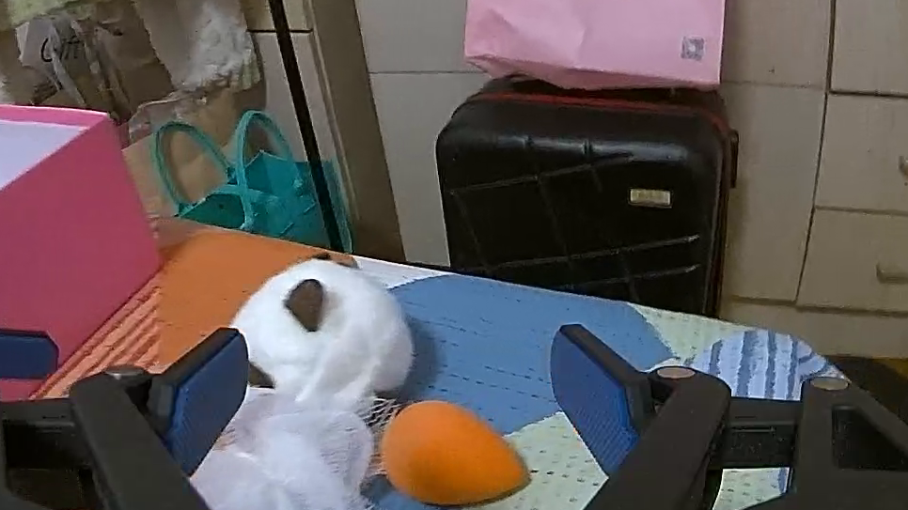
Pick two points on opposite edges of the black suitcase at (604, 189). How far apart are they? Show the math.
True span ≈ 35.5 cm
Endpoints: (438, 169), (727, 205)
Span in the image = √((727 - 438)² + (205 - 169)²) = 291 px
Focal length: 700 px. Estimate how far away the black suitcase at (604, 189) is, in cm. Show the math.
Depth = focal length · true span / span in the image = 700 · 35.5 / 291 = 85.4 cm
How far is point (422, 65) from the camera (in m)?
1.059
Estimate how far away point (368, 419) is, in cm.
29.7
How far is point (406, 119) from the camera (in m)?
1.120
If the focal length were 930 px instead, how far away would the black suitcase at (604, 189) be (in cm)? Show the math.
Depth = focal length · true span / span in the image = 930 · 35.5 / 291 = 113.5 cm
